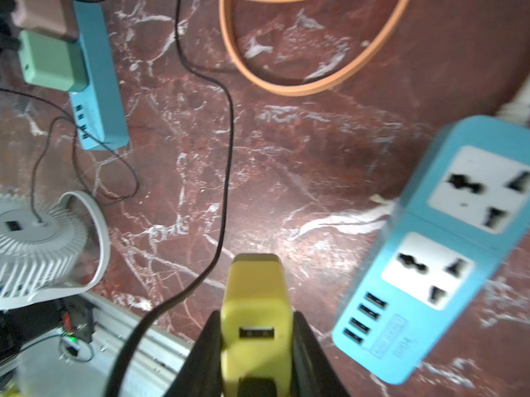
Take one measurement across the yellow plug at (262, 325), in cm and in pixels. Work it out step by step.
Actual size ≈ 2.5 cm
Endpoints: (221, 325), (292, 325)
Size in the image = 292 - 221 = 71 px
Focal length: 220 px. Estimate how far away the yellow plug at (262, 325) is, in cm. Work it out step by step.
Distance from the camera = focal length * actual size / size in the image = 220 * 2.5 / 71 = 7.7 cm
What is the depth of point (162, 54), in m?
0.24
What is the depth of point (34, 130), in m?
0.39
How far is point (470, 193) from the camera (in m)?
0.12
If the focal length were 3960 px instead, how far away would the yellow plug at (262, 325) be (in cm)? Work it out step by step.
Distance from the camera = focal length * actual size / size in the image = 3960 * 2.5 / 71 = 139.4 cm
